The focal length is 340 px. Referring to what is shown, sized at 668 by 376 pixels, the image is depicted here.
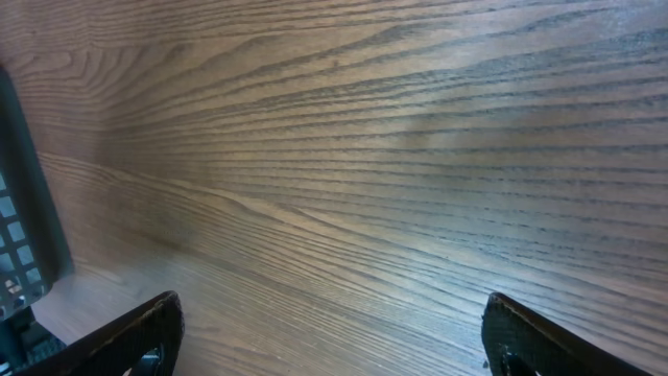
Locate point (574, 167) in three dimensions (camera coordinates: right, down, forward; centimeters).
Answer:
(11.4, -0.9, 15.8)

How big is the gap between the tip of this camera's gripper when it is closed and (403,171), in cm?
12.4

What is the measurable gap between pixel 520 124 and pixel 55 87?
1.577ft

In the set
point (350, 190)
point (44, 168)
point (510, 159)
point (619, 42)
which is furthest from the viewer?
point (44, 168)

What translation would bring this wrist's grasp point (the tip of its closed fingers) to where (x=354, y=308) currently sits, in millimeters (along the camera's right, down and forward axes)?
(18, 57, 159)

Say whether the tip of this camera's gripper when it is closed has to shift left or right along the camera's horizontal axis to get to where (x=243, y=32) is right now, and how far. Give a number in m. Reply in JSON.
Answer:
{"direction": "left", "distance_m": 0.060}

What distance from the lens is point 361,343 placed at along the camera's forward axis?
10.25 inches

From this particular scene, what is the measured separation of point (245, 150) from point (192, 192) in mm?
88

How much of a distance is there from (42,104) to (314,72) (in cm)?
41.3

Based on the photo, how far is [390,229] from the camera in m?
0.218

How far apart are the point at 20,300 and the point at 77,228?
0.128 meters

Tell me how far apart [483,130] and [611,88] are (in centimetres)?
5.3

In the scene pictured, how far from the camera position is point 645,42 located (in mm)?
134

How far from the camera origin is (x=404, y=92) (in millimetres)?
188

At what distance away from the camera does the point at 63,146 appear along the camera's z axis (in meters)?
0.427

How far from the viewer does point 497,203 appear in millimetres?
180

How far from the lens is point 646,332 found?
0.532 ft

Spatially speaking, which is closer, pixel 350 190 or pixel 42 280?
pixel 350 190

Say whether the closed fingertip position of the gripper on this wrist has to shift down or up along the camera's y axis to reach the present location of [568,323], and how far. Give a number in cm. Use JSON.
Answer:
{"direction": "down", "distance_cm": 3.8}

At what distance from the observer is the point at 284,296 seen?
0.291 meters

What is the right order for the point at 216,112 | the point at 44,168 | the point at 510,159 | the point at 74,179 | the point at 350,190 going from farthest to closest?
1. the point at 44,168
2. the point at 74,179
3. the point at 216,112
4. the point at 350,190
5. the point at 510,159

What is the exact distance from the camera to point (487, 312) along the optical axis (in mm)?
93

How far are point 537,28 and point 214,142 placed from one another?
231 millimetres

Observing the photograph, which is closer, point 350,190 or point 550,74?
point 550,74

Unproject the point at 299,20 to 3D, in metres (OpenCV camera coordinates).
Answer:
(-0.020, -0.103, 0.208)

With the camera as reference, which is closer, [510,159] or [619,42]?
[619,42]

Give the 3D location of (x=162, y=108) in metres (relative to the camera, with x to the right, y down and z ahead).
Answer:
(-0.151, -0.070, 0.301)
